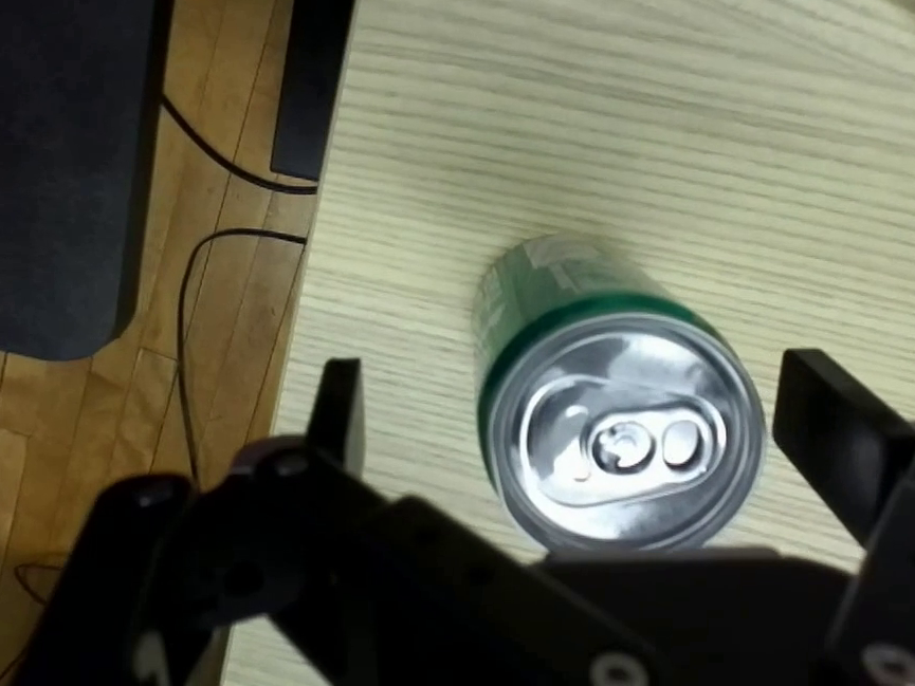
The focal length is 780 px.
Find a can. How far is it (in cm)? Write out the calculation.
Position in the image: (623, 428)
Endpoints: (479, 398), (752, 385)
Size in pixels = sqrt((752 - 479)**2 + (398 - 385)**2) = 273 px
Real size ~ 5.4 cm
Distance = focal length * real size / size in pixels = 780 * 5.4 / 273 = 15.4 cm
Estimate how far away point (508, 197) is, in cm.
24.7
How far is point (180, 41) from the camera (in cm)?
98.5
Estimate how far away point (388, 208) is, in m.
0.250
